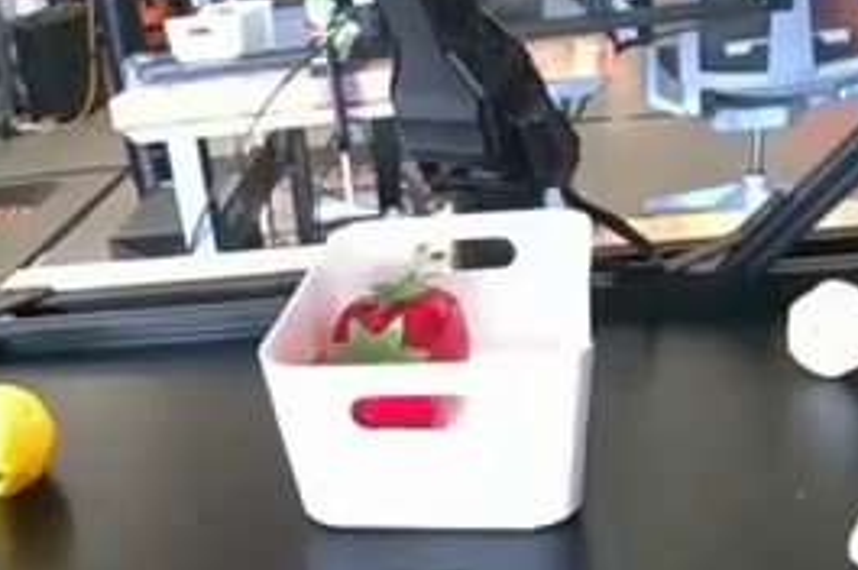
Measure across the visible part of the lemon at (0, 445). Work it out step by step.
Actual size ~ 5.5 cm
Endpoints: (0, 387), (0, 497)
Size in the image = 497 - 387 = 110 px
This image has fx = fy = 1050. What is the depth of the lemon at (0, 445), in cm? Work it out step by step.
Distance = focal length * actual size / size in the image = 1050 * 5.5 / 110 = 52.5 cm
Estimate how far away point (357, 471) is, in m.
0.441
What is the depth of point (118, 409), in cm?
60.0
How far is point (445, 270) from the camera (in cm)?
57.2
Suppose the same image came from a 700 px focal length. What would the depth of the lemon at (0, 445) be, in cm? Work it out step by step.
Distance = focal length * actual size / size in the image = 700 * 5.5 / 110 = 35.0 cm
